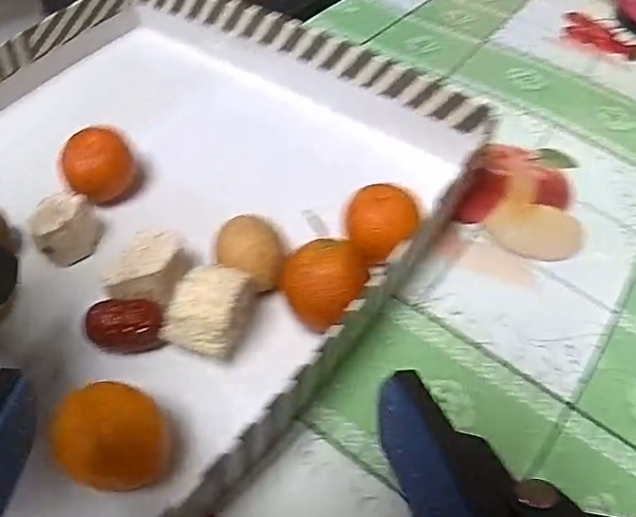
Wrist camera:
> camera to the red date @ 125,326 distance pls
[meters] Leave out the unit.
0.183
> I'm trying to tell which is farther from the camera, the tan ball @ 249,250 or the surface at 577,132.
surface at 577,132
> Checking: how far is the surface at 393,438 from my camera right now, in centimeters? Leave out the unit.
10.8
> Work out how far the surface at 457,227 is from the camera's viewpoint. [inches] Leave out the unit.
9.4
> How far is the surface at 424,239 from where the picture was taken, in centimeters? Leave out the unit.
20.6
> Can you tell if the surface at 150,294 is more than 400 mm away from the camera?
No
